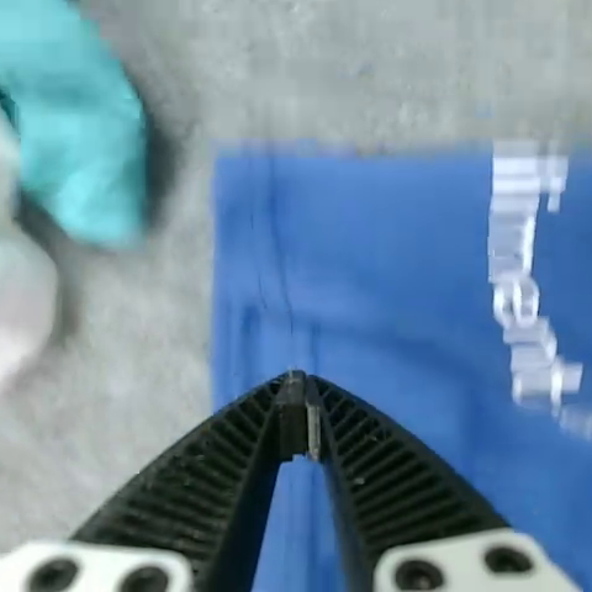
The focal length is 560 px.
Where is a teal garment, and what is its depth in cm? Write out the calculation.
Pixel: (69, 98)
Edge pixels: (19, 134), (121, 67)
Size in pixels = √((121 − 19)² + (134 − 67)²) = 122 px
True size ≈ 3.7 cm
Distance = focal length × true size / size in pixels = 560 × 3.7 / 122 = 17.0 cm
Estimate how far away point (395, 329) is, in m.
0.161
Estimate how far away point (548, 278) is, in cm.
15.6
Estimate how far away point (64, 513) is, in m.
0.186
